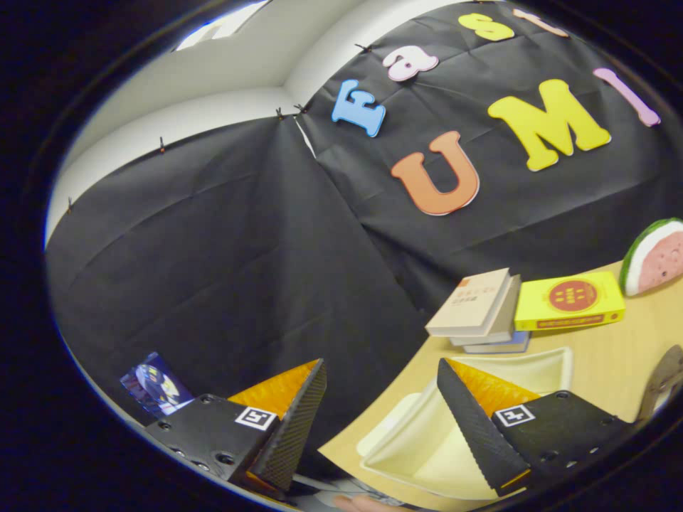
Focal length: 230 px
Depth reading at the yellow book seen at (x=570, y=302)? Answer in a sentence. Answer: By my estimate, the yellow book seen at (x=570, y=302) is 29.6 centimetres from the camera.
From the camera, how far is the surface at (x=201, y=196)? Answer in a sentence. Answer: From where the picture was taken, the surface at (x=201, y=196) is about 88.0 centimetres away.
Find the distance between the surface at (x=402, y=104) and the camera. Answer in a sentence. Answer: The range from the camera to the surface at (x=402, y=104) is 74.1 centimetres.
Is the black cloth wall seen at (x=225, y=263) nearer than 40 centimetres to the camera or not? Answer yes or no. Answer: no
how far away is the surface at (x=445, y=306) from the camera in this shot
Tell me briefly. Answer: The depth of the surface at (x=445, y=306) is 58.3 centimetres.
